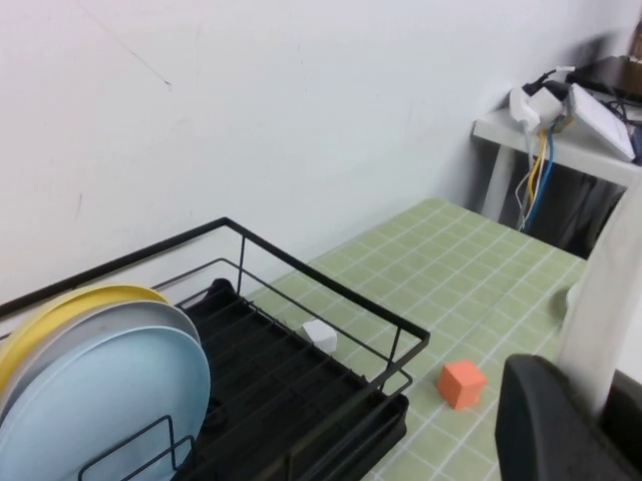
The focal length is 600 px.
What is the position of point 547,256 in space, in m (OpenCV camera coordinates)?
(0.412, 0.013, 1.092)

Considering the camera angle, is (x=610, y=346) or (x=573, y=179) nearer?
(x=610, y=346)

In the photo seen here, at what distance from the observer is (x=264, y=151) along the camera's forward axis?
0.788 m

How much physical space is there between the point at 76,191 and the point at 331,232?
488mm

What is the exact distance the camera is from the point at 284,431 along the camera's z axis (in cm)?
65.9

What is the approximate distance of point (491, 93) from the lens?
1.219 metres

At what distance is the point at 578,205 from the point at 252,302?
94.7 centimetres

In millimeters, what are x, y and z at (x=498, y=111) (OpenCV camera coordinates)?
(393, -298, 1325)

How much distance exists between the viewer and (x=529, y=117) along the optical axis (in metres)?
1.250

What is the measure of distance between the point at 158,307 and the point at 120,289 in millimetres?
35

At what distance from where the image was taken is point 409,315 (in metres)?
0.897

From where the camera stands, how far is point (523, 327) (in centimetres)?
89.5

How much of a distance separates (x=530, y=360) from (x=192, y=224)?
68.0cm

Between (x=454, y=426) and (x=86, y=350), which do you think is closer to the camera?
(x=86, y=350)

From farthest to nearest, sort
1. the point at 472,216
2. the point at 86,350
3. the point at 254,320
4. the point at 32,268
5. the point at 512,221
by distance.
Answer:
the point at 512,221 > the point at 472,216 > the point at 254,320 > the point at 32,268 > the point at 86,350

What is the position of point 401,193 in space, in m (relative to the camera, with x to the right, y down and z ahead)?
(0.159, -0.103, 1.142)

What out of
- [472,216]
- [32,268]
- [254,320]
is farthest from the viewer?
[472,216]

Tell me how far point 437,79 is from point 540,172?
1.270 ft

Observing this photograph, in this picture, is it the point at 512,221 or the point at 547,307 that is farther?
the point at 512,221

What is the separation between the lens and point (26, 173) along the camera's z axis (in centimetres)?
56.5

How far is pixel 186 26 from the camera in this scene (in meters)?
0.605

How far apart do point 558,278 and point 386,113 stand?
0.401 metres

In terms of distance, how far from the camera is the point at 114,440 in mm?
503
